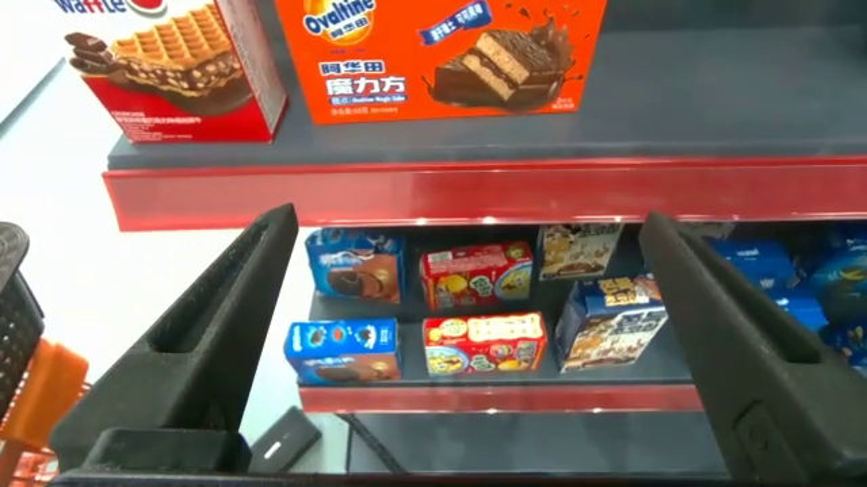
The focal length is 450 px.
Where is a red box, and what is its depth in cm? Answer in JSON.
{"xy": [474, 344], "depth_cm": 53.3}
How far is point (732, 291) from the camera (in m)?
0.097
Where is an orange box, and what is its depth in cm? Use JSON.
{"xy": [443, 58], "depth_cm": 25.6}
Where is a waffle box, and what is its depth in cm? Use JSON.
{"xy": [170, 58], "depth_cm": 23.5}
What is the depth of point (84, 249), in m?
1.374
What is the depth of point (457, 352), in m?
0.543
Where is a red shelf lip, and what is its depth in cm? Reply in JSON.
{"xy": [603, 188], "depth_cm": 27.1}
